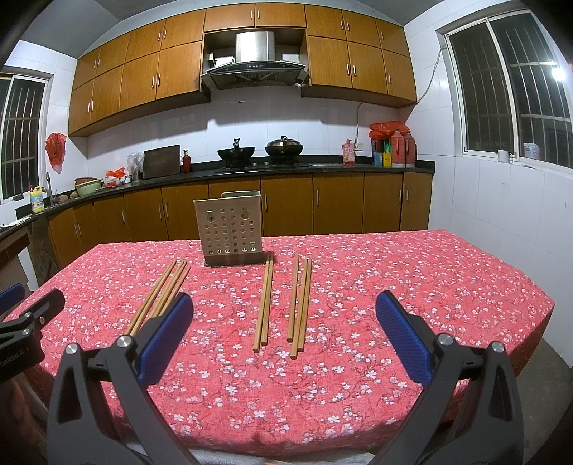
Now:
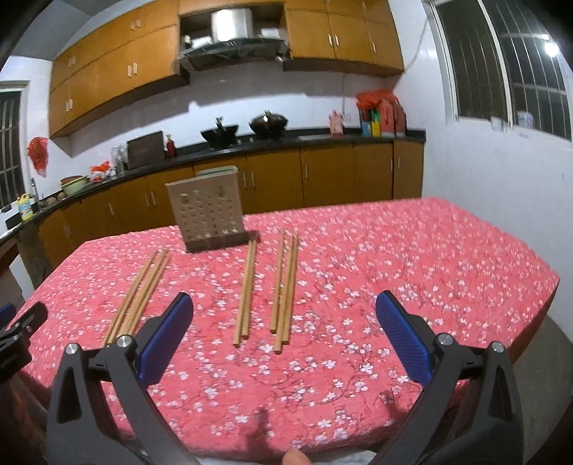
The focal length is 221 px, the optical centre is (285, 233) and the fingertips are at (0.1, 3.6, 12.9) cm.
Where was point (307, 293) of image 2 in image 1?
[320, 309]
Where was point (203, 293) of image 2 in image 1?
[223, 304]
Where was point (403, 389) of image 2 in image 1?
[403, 393]
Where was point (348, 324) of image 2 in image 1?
[355, 337]
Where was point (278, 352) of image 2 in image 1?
[293, 357]
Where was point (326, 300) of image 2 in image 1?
[336, 316]
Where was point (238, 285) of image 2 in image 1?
[256, 299]
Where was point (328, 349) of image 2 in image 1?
[337, 357]
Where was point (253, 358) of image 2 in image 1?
[270, 362]
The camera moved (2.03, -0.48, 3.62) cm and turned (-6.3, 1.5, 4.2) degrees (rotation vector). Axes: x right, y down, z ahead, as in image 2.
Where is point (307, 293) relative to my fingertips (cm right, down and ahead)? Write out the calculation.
Match in image 1: (320, 309)
Lens distortion: too large to triangulate
Estimated depth ≈ 28.3 cm
Right of the camera ≈ 2.9 cm
Down from the camera ≈ 7.9 cm
Offset = (right, down, depth) - fingertips = (2.9, 7.9, 28.3) - (0.1, 3.6, 12.9) = (2.8, 4.3, 15.4) cm
If I closed now, would that point be between the fingertips? no
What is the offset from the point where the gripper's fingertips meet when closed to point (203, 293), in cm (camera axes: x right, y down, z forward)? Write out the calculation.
Match in image 1: (223, 304)
Lens distortion: too large to triangulate
Estimated depth ≈ 29.4 cm
Right of the camera ≈ -11.8 cm
Down from the camera ≈ 8.7 cm
Offset = (right, down, depth) - fingertips = (-11.8, 8.7, 29.4) - (0.1, 3.6, 12.9) = (-11.9, 5.1, 16.5) cm
If I closed now, would that point be between the fingertips? no
